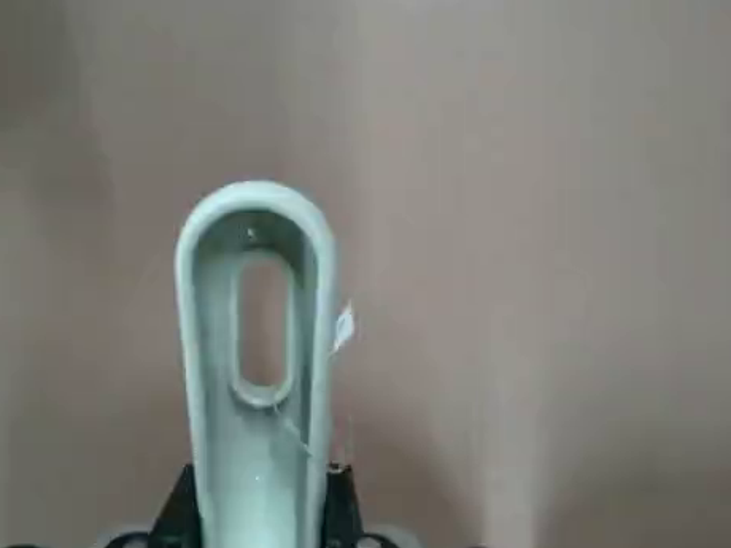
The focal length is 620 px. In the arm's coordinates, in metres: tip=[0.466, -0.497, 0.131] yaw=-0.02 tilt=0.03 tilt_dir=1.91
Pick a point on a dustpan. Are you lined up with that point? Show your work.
Dustpan: pixel (256, 512)
Going straight down, the gripper lands at: (270, 497)
Offset right in the image ≈ -0.002 m
Offset up in the image ≈ 0.002 m
Image right, in the arm's axes = (cos(yaw), sin(yaw)) = (cos(-0.02), sin(-0.02)) = (1.000, -0.020)
Image up, in the arm's axes = (-sin(yaw), cos(yaw)) = (0.020, 1.000)
Move = offset right * image right + offset up * image up = -0.002 * (1.000, -0.020) + 0.002 * (0.020, 1.000) = (-0.002, 0.002) m
Goal = tip + move = (0.466, -0.497) + (-0.002, 0.002) = (0.464, -0.495) m
Length of the move = sqrt((-0.002)^2 + 0.002^2) = 0.003 m
Lined up (within 0.02 m)? 0.003 < 0.02, so yes
